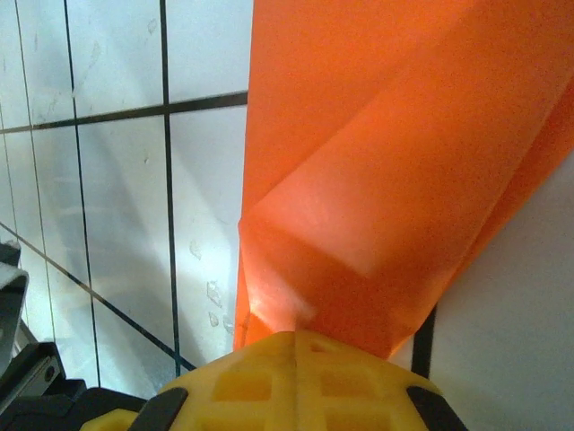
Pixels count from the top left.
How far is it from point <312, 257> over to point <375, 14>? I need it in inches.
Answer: 2.0 in
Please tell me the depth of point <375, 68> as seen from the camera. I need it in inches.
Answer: 2.6 in
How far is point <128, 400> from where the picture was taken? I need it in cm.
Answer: 13.0 cm
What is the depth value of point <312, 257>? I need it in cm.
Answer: 8.3 cm
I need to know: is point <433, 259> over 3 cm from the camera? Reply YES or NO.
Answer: YES
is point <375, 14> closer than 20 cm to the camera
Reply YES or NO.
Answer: YES
